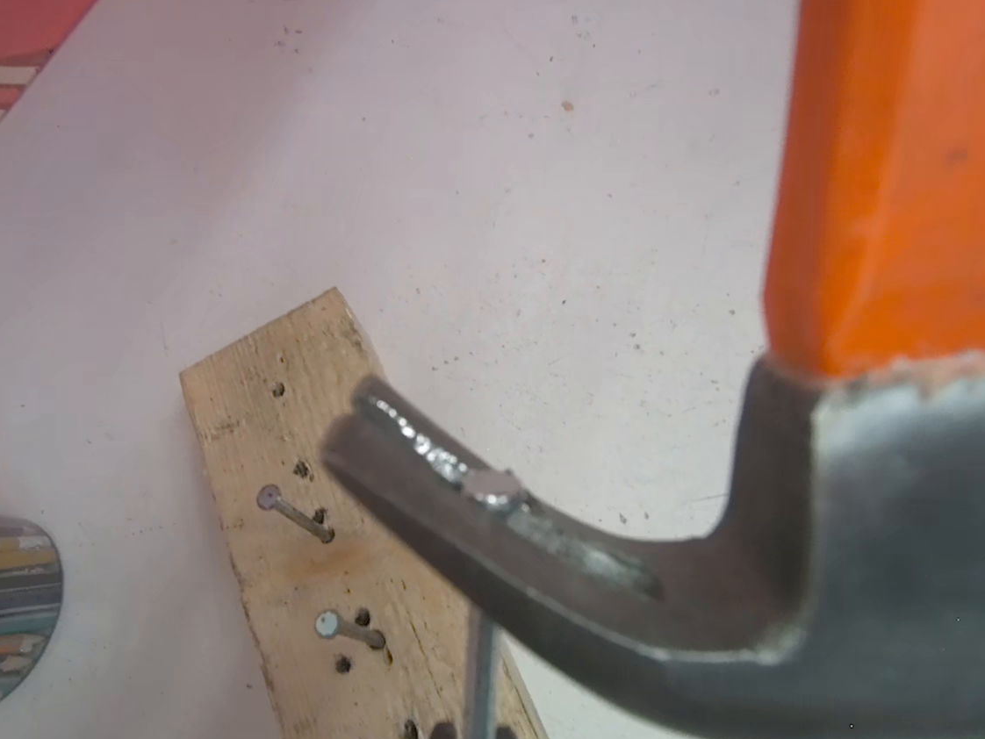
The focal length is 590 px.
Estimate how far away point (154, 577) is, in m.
0.27
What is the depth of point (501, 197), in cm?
31.2
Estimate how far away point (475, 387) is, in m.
0.28
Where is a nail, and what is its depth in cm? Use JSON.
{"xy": [330, 626], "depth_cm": 20.7}
